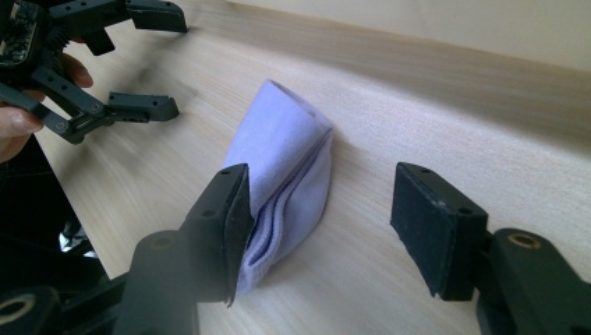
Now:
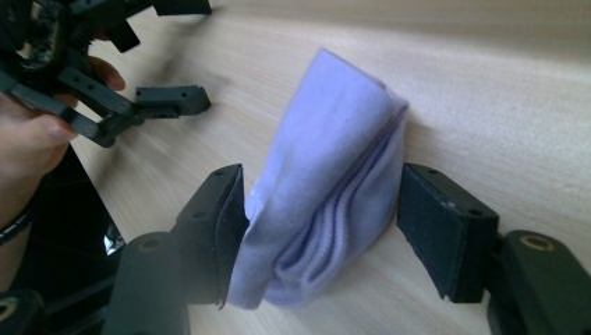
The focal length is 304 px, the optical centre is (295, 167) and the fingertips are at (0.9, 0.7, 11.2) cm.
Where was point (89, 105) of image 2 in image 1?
[59, 103]
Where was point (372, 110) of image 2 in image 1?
[304, 133]
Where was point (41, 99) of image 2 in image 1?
[9, 93]
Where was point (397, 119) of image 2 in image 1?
[324, 138]
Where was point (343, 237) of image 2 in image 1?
[279, 230]
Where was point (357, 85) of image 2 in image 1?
[294, 112]
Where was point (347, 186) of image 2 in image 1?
[284, 190]
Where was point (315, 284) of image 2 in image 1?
[254, 266]
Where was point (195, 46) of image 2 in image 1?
[171, 58]
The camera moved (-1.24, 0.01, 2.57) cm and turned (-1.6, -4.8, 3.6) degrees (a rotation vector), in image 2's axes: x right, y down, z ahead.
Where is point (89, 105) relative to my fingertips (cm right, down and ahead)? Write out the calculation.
Same point in image 1: (59, 103)
Lens distortion: small
Without the rotation = (59, 103) rotated by (1.6, 4.8, -3.6) degrees = (93, 112)
Parallax in y = 112 - 105 = 7 px, too small to triangulate
Depth ≈ 19.1 cm
Right of the camera = (x - centre x) × depth / focal length = (89 - 295) × 19.1 / 304 = -12.9 cm
Down from the camera = (y - centre y) × depth / focal length = (105 - 167) × 19.1 / 304 = -3.9 cm
Offset = (right, down, depth) - fingertips = (-12.9, -3.9, 19.1) - (0.9, 0.7, 11.2) = (-13.8, -4.6, 7.9) cm
Would closing now pinch that exact spot? no
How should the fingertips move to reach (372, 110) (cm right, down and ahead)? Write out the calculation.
Same point in image 1: (304, 133)
Lens distortion: small
Without the rotation = (304, 133) rotated by (1.6, 4.8, -3.6) degrees = (327, 123)
Parallax in x = 327 - 372 = -45 px
Pixels from centre = 327 - 295 = 32 px
Depth = (focal length × move right - pixels from centre × move ahead) / parallax = (304 × (-1.24) - 32 × 2.57) / (-45) = (-376.96 - 82.24) / (-45) = -459.2 / (-45) = 10.2 cm
Right of the camera = (x - centre x) × depth / focal length = (372 - 295) × 10.2 / 304 = 2.6 cm
Down from the camera = (y - centre y) × depth / focal length = (110 - 167) × 10.2 / 304 = -1.9 cm
Offset = (right, down, depth) - fingertips = (2.6, -1.9, 10.2) - (0.9, 0.7, 11.2) = (1.7, -2.6, -1.0) cm
Would closing now pinch that exact spot? no
